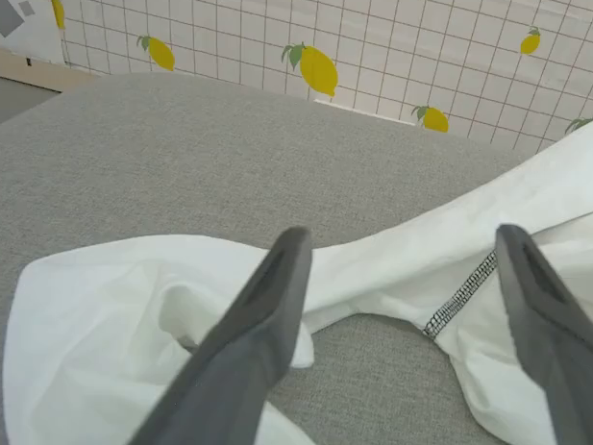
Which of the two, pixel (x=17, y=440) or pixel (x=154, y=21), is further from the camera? pixel (x=154, y=21)
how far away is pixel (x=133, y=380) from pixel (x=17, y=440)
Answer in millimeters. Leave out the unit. 45
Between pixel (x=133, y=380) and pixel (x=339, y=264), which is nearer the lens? pixel (x=133, y=380)
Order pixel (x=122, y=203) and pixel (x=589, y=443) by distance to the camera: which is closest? pixel (x=589, y=443)
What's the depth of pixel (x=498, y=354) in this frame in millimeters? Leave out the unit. 198
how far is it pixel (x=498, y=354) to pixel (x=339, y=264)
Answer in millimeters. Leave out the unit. 84
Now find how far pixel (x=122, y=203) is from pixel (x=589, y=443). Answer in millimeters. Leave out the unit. 286
